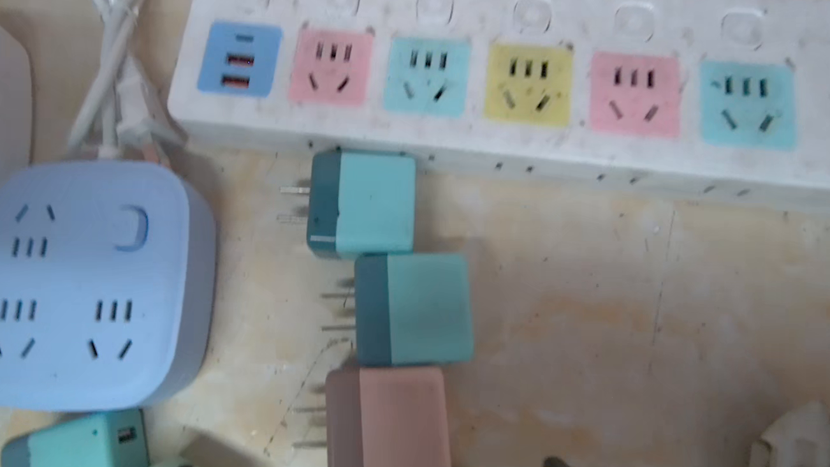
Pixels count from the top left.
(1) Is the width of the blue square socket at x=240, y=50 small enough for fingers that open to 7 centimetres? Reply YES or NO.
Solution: YES
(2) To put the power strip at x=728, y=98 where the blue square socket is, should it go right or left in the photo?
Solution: left
